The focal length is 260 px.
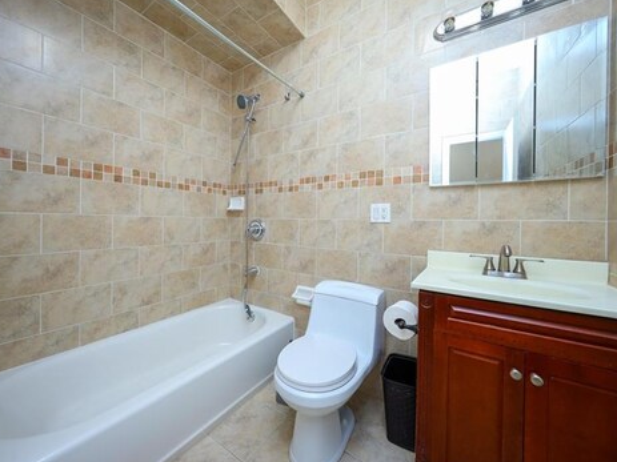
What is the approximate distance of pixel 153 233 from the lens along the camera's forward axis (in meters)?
1.79

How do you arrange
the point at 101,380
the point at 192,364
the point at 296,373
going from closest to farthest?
the point at 296,373 → the point at 101,380 → the point at 192,364

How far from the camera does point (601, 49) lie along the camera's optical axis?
1130 millimetres

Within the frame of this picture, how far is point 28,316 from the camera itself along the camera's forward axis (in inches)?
50.8

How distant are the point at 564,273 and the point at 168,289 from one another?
226cm

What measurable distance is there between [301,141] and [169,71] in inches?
41.6

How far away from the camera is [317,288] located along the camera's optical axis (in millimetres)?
1635

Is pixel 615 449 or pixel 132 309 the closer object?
pixel 615 449

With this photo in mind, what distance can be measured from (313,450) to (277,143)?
6.18 feet

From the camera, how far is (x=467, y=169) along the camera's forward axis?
139 centimetres

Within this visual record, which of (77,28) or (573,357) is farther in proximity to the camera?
(77,28)

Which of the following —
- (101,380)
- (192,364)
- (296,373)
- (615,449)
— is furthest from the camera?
(192,364)

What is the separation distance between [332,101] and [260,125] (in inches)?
25.4

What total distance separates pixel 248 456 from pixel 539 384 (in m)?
1.23

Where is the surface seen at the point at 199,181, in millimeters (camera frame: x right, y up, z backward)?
(-877, 398, -2055)

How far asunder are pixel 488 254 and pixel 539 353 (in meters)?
0.58

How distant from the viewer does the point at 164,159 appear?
1816 millimetres

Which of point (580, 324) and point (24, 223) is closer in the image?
point (580, 324)

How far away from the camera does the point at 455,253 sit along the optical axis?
4.65ft

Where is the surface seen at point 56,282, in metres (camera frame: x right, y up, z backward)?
(-1.36, -0.28, -1.38)

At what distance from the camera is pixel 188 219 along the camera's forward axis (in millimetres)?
1995

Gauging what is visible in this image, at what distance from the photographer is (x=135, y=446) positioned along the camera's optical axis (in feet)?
3.51

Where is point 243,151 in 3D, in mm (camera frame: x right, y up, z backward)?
(-571, 694, -2230)
